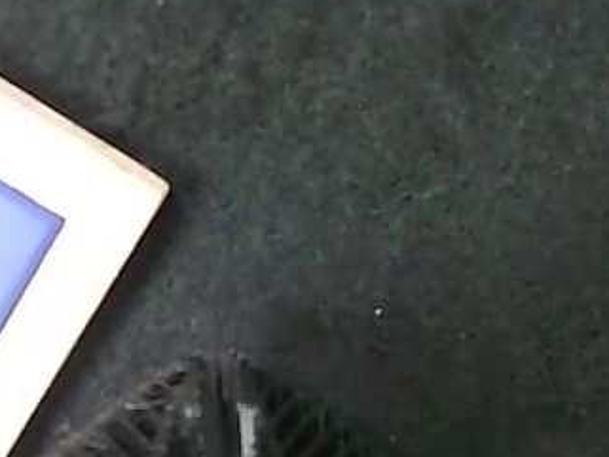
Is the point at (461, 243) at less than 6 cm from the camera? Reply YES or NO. NO
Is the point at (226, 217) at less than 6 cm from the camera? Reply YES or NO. NO
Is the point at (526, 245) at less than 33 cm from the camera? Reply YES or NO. YES
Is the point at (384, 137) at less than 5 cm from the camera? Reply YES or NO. NO
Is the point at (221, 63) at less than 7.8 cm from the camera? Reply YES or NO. NO
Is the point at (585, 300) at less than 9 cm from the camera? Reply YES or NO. NO
